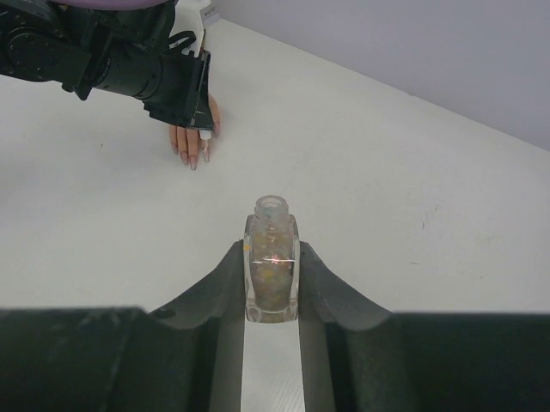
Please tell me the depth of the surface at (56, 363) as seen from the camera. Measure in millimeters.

31

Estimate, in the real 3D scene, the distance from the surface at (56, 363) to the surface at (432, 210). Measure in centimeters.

56.1

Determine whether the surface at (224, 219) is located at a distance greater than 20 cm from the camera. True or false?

True.

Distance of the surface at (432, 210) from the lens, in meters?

0.525

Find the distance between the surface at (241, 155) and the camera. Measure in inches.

21.9

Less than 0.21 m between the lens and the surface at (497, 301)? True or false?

False.

